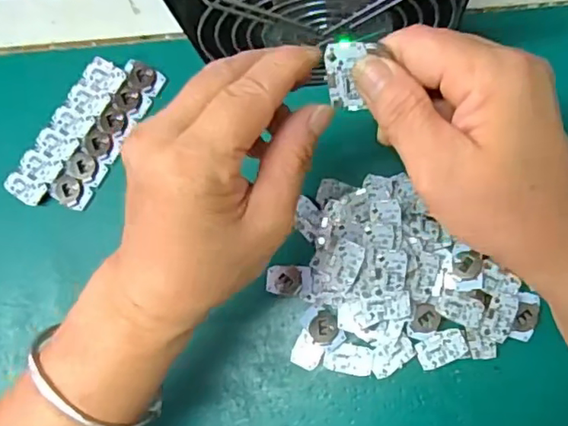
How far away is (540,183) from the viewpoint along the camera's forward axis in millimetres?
206

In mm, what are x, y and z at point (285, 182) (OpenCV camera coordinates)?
(1, -12, 240)

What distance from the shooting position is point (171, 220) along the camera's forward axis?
22.4cm

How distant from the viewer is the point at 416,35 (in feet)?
0.74

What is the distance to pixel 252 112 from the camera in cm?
22.0

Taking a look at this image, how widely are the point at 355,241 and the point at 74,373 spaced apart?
16.4 cm

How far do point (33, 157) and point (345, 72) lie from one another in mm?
252

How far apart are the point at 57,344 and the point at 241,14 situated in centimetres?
17.8

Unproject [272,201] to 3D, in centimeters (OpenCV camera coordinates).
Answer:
(-0.5, -0.5, 23.8)

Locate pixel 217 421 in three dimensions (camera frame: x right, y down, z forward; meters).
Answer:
(-0.042, 0.131, 0.360)

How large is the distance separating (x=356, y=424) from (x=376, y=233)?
12.1cm

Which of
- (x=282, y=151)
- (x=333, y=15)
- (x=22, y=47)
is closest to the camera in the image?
(x=282, y=151)

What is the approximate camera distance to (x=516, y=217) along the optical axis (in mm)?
209

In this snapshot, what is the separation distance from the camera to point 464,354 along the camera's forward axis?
0.34 m

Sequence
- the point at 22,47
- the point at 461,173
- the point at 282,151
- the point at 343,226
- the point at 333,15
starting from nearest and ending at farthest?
1. the point at 461,173
2. the point at 282,151
3. the point at 333,15
4. the point at 343,226
5. the point at 22,47

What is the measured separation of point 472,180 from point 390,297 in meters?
0.14

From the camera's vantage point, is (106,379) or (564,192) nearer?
(564,192)

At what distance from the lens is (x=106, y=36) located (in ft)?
1.39

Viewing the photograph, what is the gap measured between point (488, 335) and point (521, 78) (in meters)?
0.19

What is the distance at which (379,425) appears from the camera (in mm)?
346

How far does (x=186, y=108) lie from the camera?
22.5 cm

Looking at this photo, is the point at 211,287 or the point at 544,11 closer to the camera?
the point at 211,287

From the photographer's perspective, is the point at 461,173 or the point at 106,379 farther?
the point at 106,379
